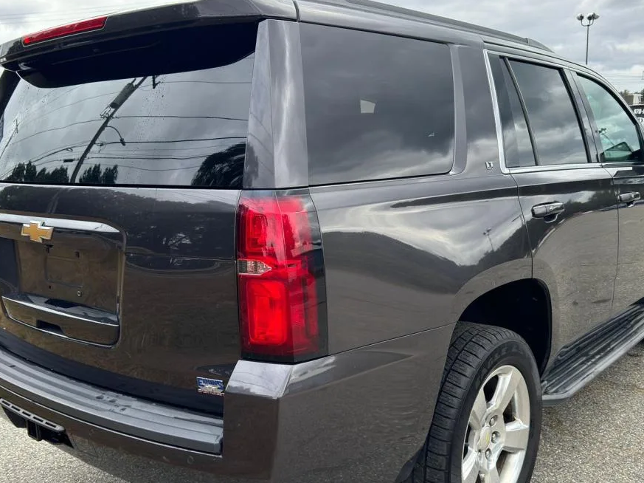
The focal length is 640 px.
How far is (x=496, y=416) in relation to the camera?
2.40 meters

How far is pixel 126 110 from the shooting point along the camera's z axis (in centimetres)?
211

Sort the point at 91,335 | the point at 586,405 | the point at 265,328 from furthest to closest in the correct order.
the point at 586,405
the point at 91,335
the point at 265,328

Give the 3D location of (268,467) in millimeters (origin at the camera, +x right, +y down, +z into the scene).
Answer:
(-143, 601, 1683)

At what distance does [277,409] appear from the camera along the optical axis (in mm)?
1652

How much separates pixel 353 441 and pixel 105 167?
3.79 feet

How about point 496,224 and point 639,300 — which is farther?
point 639,300

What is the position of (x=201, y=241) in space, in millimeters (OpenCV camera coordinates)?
(-333, 2, 1774)

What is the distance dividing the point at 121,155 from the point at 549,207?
169 centimetres

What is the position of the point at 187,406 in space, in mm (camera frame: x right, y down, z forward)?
(-403, 493, 1904)

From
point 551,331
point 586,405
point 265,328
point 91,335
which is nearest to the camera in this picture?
point 265,328

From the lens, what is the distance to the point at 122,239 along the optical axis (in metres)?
1.92

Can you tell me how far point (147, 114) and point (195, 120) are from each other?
0.73 feet

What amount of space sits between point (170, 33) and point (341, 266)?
2.94 feet

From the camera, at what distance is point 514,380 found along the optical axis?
245 cm

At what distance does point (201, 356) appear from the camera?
71.9 inches

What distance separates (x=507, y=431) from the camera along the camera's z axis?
95.9 inches

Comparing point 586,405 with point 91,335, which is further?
point 586,405

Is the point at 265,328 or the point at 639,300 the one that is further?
the point at 639,300

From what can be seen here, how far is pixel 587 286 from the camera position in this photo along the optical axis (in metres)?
3.03

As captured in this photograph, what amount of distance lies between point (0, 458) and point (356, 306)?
233cm

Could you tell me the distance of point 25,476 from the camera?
2972mm

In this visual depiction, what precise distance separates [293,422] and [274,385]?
114 millimetres
